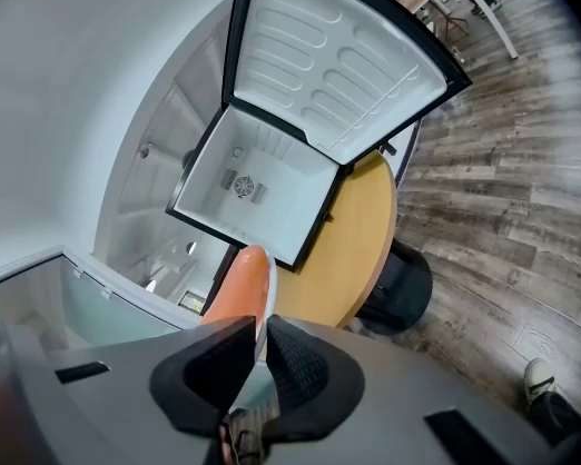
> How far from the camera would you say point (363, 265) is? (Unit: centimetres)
approx. 34.8 centimetres
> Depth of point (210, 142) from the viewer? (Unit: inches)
approx. 17.6 inches
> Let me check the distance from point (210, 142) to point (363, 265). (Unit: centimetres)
approx. 53.6 centimetres
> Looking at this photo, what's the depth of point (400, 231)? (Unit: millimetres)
approx. 1136 millimetres
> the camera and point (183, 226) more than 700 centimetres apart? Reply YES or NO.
NO
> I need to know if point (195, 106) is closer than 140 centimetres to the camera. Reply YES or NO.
NO
